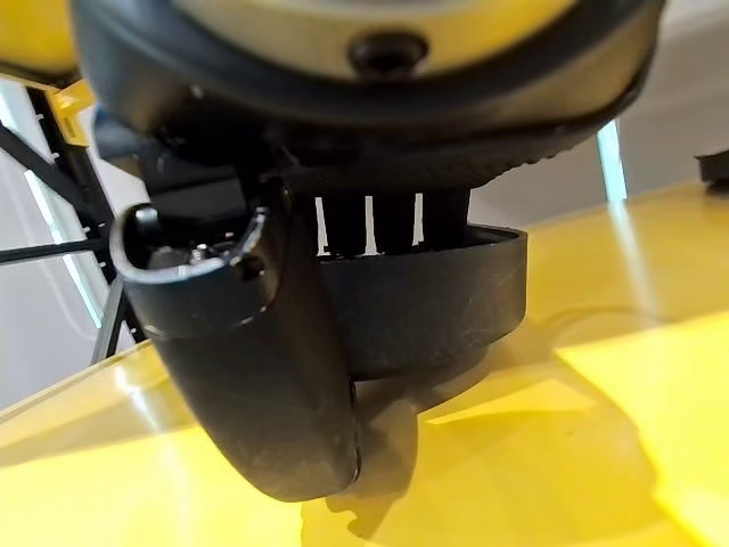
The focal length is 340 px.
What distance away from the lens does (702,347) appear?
0.350 feet

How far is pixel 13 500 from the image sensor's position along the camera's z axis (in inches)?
6.06

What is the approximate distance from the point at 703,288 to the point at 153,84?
0.198m

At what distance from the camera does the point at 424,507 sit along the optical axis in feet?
0.271

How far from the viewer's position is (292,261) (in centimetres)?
5.8

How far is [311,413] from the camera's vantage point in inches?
2.40

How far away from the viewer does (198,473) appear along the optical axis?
5.07 inches

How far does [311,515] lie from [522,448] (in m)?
0.058

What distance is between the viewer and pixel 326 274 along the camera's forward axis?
85 mm

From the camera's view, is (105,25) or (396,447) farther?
(396,447)

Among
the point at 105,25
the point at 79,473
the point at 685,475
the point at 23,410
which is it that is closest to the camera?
the point at 105,25

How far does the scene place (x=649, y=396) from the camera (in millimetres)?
94

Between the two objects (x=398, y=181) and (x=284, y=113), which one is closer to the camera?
(x=284, y=113)

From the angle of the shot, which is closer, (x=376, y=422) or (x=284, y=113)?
(x=284, y=113)

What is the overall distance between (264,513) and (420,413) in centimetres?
5.6

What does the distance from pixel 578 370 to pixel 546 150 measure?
3.25 inches

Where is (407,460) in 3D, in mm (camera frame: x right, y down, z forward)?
(12, 50, 99)

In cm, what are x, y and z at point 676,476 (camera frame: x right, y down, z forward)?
(6.5, 4.0, 7.0)

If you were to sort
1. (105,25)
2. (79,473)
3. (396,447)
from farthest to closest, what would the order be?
(79,473)
(396,447)
(105,25)

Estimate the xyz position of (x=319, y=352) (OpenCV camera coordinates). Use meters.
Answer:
(-0.008, 0.012, 0.062)

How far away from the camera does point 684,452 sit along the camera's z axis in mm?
75

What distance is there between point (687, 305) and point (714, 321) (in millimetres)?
18

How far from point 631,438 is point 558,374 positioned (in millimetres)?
34
